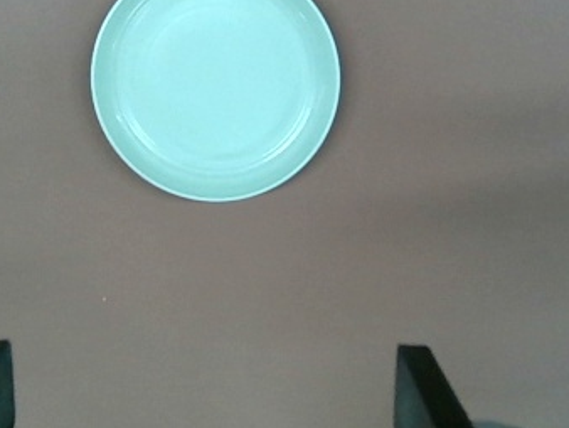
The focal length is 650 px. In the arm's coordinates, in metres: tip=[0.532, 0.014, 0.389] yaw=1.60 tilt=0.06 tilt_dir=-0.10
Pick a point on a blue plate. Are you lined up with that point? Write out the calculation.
Blue plate: at (212, 56)
Spot straight below the gripper: (239, 113)
Gap right in the image ≈ -0.021 m
Gap up in the image ≈ 0.049 m
Image right, in the arm's axes = (cos(yaw), sin(yaw)) = (cos(1.60), sin(1.60)) = (-0.029, 1.000)
Image up, in the arm's axes = (-sin(yaw), cos(yaw)) = (-1.000, -0.029)
Move = gap right * image right + gap up * image up = -0.021 * (-0.029, 1.000) + 0.049 * (-1.000, -0.029) = (-0.048, -0.022) m
Target = tip + move = (0.532, 0.014) + (-0.048, -0.022) = (0.484, -0.008) m
Distance to move = sqrt((-0.048)^2 + (-0.022)^2) = 0.053 m
Lined up (within 0.02 m)? 0.053 >= 0.02, so no
